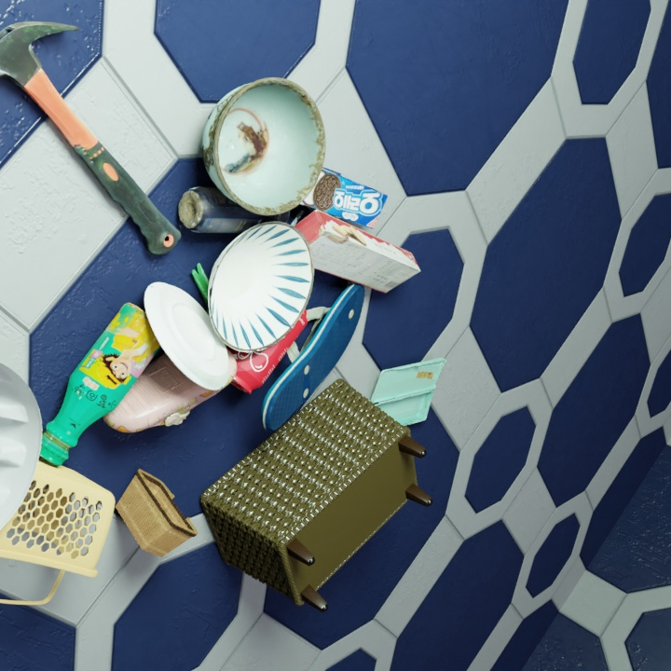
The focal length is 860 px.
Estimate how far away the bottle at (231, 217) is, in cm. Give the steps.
Opposite edges: (177, 209), (288, 212)
Real size ≈ 14.2 cm
Apparent size = √((288 - 177)² + (212 - 209)²) = 111 px
Depth = focal length · real size / apparent size = 860 · 14.2 / 111 = 110.0 cm
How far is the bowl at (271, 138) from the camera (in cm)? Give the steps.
Opposite edges: (265, 78), (265, 215)
Real size ≈ 16.8 cm
Apparent size = 215 - 78 = 137 px
Depth = focal length · real size / apparent size = 860 · 16.8 / 137 = 105.5 cm
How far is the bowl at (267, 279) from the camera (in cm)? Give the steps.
Opposite edges: (260, 223), (260, 351)
Real size ≈ 16.8 cm
Apparent size = 351 - 223 = 128 px
Depth = focal length · real size / apparent size = 860 · 16.8 / 128 = 112.9 cm
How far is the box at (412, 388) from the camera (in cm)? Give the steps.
Opposite edges: (425, 360), (404, 426)
Real size ≈ 12.6 cm
Apparent size = √((425 - 404)² + (426 - 360)²) = 69 px
Depth = focal length · real size / apparent size = 860 · 12.6 / 69 = 157.0 cm
